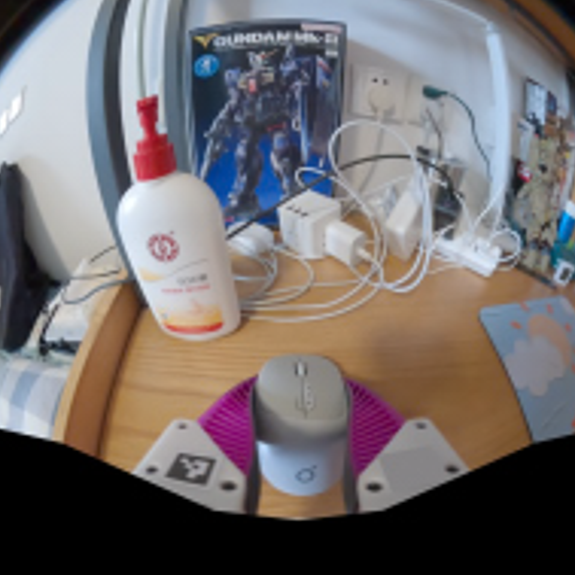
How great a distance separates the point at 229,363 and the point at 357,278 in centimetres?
17.1

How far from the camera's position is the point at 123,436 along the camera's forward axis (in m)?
0.162

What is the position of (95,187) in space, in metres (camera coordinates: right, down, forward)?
(-0.380, -0.192, 0.390)

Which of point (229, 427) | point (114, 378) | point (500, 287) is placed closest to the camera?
point (229, 427)

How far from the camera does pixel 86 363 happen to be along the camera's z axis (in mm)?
172

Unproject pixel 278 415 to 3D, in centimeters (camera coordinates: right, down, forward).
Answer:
(-0.5, 6.1, 11.7)

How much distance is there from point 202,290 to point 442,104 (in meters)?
0.448

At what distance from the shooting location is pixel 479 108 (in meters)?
0.289

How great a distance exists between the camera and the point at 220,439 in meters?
0.090

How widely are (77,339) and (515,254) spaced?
76.6 centimetres

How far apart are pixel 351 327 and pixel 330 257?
0.113 m

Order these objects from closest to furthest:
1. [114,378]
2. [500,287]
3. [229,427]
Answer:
[229,427], [114,378], [500,287]

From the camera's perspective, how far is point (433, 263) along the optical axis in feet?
1.059

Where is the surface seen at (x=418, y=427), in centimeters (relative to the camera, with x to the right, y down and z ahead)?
(5.5, 6.0, 9.2)

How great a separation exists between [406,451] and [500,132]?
47.5 cm

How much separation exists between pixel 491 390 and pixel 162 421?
0.290m

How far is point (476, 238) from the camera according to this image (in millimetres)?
289

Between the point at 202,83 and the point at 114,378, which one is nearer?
the point at 114,378

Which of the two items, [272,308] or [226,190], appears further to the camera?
[226,190]

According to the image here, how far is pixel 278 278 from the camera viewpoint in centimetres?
30.4

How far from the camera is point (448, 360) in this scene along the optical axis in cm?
21.1

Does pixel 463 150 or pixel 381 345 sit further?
pixel 463 150

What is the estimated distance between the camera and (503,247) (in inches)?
12.93
